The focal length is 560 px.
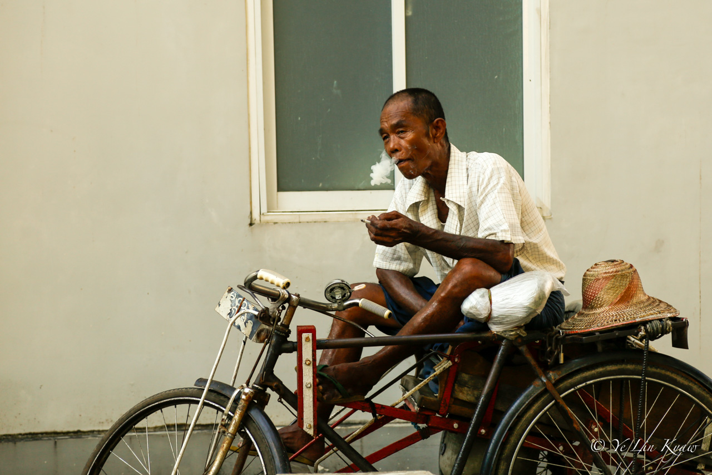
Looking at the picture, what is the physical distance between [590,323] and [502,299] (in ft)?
1.20

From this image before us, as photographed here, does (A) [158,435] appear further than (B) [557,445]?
Yes

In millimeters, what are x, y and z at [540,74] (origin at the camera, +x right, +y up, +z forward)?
(1114, 982, 3354)

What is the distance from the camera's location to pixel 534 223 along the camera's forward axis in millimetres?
2396

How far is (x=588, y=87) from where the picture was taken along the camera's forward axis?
131 inches

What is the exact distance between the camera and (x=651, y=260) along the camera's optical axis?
336cm

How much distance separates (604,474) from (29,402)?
9.75 ft

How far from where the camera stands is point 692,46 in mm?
3338

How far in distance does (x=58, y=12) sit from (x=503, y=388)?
3.06 meters

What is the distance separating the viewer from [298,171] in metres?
3.43

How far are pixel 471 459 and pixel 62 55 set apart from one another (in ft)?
9.80

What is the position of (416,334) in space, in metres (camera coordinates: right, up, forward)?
(0.22, -0.35, 2.02)

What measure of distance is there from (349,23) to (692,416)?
8.91 feet

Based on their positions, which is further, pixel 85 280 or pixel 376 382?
pixel 85 280

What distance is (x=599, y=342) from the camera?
2123mm

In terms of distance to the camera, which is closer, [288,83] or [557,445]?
[557,445]

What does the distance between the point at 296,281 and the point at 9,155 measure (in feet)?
5.74

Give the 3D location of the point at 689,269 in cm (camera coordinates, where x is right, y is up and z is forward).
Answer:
(201, -19, 336)

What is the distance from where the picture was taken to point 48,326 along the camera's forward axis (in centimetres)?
316

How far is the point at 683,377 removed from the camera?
81.0 inches

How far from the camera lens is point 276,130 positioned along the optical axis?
3402mm
